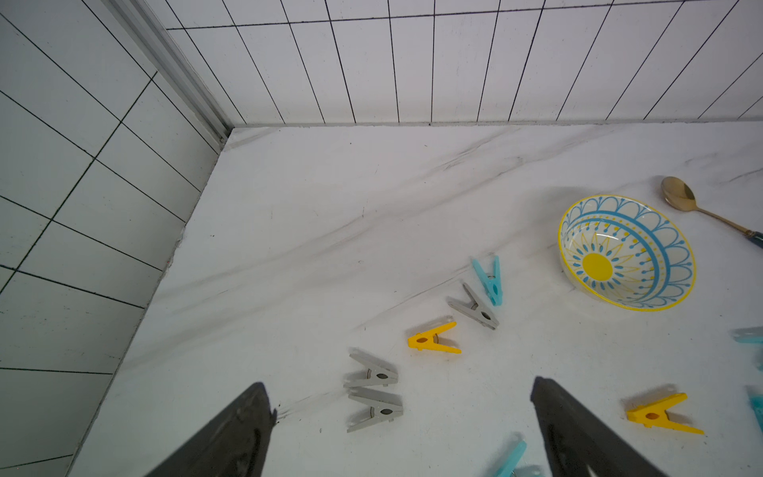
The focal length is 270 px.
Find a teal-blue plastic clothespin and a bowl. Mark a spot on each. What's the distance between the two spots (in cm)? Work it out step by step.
Teal-blue plastic clothespin: pixel (491, 284), depth ≈ 30.5 cm
Bowl: pixel (626, 252), depth ≈ 30.4 cm
Difference across the image ≈ 15.6 cm
Depth difference = 30.5 − 30.4 = 0.1 cm
Distance = √(difference across the image² + depth difference²) = √(15.6² + 0.1²) = 15.6 cm
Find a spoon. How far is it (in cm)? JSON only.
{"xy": [679, 196], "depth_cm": 33.5}
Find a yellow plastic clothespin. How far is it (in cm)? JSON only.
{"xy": [650, 414], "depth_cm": 24.5}
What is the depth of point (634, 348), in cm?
27.3
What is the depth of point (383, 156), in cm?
41.6
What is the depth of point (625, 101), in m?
0.412
